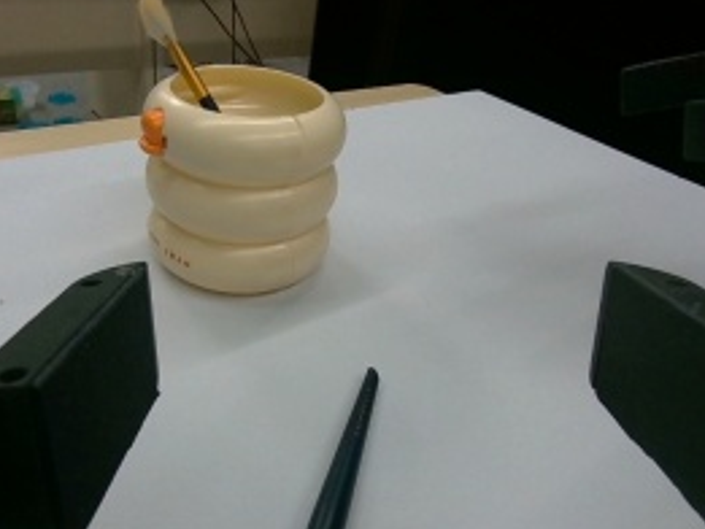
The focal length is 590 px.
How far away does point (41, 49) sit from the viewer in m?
1.45

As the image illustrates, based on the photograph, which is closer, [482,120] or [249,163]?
[249,163]

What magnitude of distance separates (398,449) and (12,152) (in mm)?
386

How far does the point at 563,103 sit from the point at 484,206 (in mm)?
847

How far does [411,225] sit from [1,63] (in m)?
1.44

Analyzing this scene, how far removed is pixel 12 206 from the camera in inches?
14.02

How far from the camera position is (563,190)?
501 mm

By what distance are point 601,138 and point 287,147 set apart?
1.03m

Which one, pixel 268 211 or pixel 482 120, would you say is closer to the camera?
pixel 268 211

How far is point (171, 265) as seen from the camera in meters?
0.31

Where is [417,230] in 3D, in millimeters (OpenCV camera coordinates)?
(44, -23, 406)

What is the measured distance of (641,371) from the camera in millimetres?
91

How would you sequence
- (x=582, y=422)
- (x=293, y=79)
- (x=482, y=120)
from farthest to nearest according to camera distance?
(x=482, y=120) > (x=293, y=79) > (x=582, y=422)

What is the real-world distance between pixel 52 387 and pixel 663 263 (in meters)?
0.43

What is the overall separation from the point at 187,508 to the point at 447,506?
0.10 metres

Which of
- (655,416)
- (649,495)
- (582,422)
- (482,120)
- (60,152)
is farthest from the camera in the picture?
(482,120)

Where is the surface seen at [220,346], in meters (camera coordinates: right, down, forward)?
(-0.064, 0.040, 0.282)

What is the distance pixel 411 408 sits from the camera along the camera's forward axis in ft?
0.88

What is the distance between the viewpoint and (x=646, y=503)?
246 mm

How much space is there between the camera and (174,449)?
230 mm

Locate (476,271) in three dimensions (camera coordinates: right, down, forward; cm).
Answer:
(7.8, 0.4, 37.4)

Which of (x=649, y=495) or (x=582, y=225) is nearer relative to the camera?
(x=649, y=495)

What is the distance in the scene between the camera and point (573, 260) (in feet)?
1.33
